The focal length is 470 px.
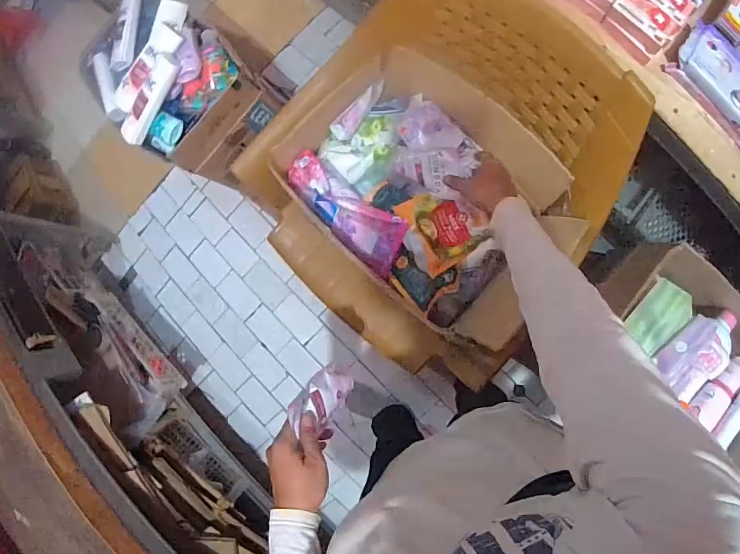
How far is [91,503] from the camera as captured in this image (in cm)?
68.4

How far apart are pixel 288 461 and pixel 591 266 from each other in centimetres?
63.2

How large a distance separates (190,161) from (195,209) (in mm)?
786

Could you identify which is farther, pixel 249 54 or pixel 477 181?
pixel 249 54

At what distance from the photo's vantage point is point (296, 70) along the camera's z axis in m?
1.457

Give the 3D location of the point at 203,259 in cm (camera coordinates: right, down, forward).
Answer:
(-54.4, -5.2, 147.1)

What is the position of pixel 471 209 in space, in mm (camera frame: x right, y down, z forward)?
(171, -111, 770)

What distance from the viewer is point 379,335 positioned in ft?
3.200

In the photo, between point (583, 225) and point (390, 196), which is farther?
point (390, 196)

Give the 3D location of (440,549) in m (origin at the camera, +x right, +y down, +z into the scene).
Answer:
(0.059, 0.223, 0.332)

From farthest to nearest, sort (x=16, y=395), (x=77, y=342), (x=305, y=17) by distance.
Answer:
(x=305, y=17), (x=77, y=342), (x=16, y=395)

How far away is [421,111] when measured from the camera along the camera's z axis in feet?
2.516

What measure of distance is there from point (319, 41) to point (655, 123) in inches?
47.24

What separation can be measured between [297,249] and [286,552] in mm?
690

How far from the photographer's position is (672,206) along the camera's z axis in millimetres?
1108

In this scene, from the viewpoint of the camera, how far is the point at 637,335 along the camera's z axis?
20.93 inches

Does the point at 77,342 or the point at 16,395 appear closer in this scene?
the point at 16,395

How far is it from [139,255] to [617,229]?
152.9 centimetres

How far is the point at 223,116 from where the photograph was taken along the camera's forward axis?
735 millimetres

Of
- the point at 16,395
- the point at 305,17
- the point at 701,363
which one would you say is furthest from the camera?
the point at 305,17

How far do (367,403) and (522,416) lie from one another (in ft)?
2.728

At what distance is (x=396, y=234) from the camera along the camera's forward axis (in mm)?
708

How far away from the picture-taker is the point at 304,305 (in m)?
1.427
